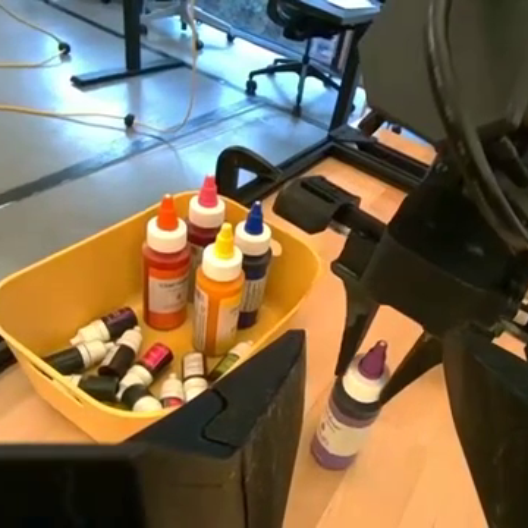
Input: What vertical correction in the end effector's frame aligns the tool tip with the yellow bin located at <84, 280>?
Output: 7.2 cm down.
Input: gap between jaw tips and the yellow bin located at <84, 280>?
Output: 31.0 cm.
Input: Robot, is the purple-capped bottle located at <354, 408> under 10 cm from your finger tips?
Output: No.
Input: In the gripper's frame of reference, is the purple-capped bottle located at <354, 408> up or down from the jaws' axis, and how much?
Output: 12.5 cm down.
